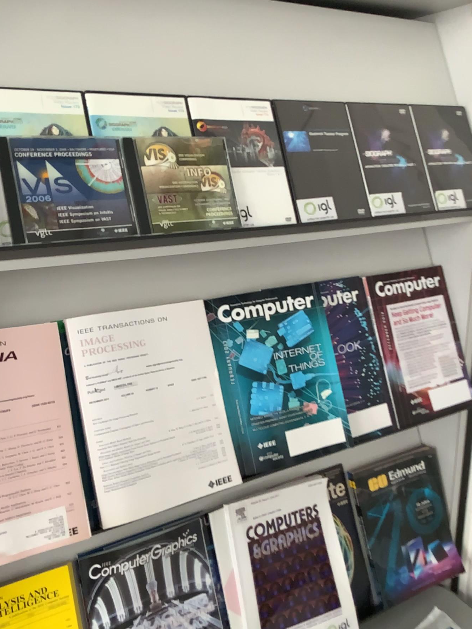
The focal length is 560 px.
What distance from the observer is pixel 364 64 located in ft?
3.07

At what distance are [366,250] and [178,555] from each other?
0.62 metres

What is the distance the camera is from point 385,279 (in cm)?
104

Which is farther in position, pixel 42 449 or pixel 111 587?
pixel 111 587

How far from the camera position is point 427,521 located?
3.81 ft

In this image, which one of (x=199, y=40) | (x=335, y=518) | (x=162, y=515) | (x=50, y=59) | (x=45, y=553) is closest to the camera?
(x=50, y=59)

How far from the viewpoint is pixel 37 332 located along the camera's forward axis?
0.73 metres

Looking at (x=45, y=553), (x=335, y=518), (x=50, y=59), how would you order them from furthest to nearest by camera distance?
(x=335, y=518)
(x=45, y=553)
(x=50, y=59)

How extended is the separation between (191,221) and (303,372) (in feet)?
1.08

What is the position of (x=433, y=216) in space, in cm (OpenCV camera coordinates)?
(32, -16, 92)

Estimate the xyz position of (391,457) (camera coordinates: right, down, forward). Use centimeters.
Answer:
(31, 29, 116)

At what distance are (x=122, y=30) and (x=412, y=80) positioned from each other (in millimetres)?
525

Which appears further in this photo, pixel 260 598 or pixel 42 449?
pixel 260 598

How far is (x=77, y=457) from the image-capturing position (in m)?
0.74

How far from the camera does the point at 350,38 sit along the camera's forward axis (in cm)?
93

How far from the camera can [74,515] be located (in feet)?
2.32

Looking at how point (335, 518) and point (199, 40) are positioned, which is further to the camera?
point (335, 518)

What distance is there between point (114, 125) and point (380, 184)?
42 cm

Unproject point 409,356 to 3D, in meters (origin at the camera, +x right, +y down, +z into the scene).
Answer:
(0.32, 0.08, 1.03)

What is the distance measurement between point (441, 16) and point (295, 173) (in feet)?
1.57

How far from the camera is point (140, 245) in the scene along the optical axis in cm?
69

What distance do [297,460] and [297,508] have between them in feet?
0.57

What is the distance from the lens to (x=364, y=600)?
1.12 m
